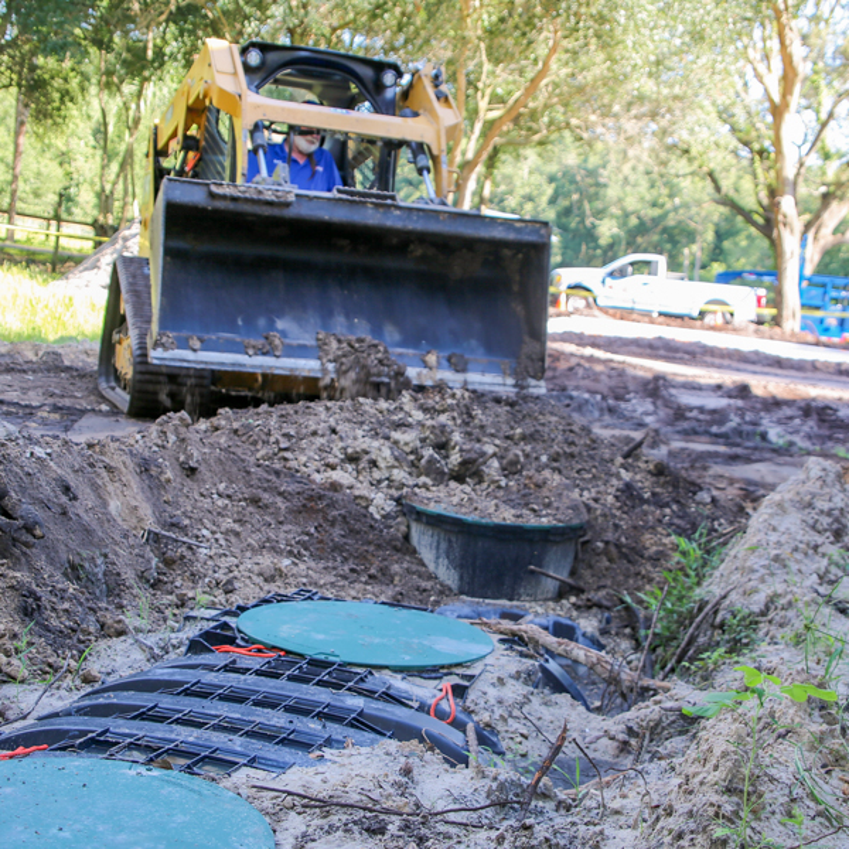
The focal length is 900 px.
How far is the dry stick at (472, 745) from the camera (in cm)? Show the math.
Opposite edges: (469, 722), (476, 774)
Physical size ≈ 13.4 cm
Size in the image = √((476 − 469)² + (774 − 722)²) = 52 px
Distance from the camera = focal length × physical size / size in the image = 900 × 13.4 / 52 = 231.9 cm
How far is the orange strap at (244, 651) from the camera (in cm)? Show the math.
Opposite edges: (213, 646), (285, 653)
Physical size ≈ 22.8 cm
Size in the image = √((285 − 213)² + (653 − 646)²) = 72 px
Distance from the camera = focal length × physical size / size in the image = 900 × 22.8 / 72 = 285.0 cm
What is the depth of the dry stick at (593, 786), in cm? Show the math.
Opposite edges: (555, 792), (624, 773)
Physical size ≈ 18.5 cm
Size in the image = √((624 − 555)² + (792 − 773)²) = 72 px
Distance from the camera = focal length × physical size / size in the image = 900 × 18.5 / 72 = 231.2 cm
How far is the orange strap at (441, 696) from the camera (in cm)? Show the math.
Opposite edges: (446, 682), (446, 724)
Physical size ≈ 12.3 cm
Size in the image = 724 − 682 = 42 px
Distance from the camera = focal length × physical size / size in the image = 900 × 12.3 / 42 = 263.6 cm
